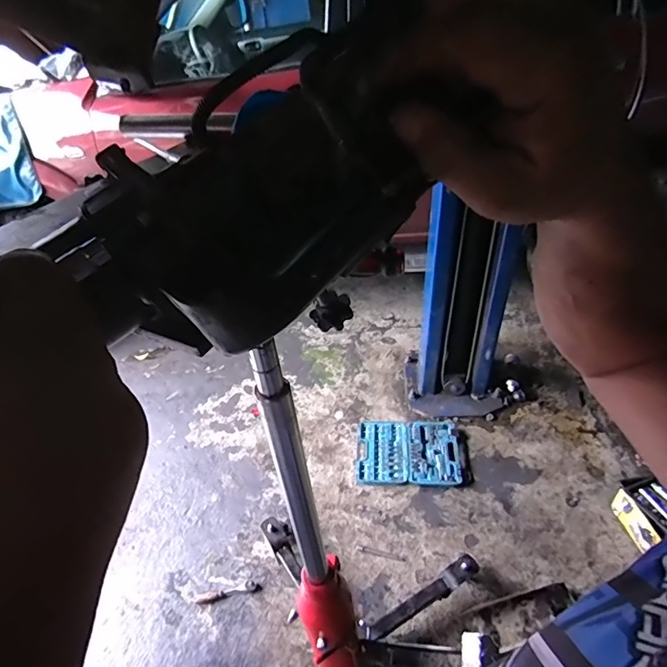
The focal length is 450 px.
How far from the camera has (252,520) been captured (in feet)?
5.274

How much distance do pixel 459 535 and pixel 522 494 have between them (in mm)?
278

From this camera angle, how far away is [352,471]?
66.73 inches

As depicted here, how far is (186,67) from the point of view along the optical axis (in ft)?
7.021

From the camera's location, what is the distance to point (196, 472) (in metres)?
1.770

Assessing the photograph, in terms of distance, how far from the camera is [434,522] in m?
1.533

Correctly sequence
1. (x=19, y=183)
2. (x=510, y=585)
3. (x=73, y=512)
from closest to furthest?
(x=73, y=512), (x=510, y=585), (x=19, y=183)

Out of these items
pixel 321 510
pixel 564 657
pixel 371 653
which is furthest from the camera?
pixel 321 510

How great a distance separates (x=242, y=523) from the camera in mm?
1600

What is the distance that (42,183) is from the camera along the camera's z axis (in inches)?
74.94

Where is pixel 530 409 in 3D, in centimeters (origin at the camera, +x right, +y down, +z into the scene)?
(80.0, 30.7, 183.1)

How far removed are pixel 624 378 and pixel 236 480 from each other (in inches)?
62.85

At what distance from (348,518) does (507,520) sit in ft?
1.750

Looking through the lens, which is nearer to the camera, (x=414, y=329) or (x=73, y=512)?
(x=73, y=512)

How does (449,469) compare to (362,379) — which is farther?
(362,379)

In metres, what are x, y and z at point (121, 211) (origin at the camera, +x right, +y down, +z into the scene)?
(-0.087, -0.050, 0.185)

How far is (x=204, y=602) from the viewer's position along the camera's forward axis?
1404 mm

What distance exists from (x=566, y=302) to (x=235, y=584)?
1.470 m

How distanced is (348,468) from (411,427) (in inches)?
11.70

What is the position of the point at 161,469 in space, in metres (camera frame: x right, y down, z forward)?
(-0.695, 0.550, 1.824)

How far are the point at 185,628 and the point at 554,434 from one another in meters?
1.437

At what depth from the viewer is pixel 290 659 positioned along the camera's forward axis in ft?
4.159
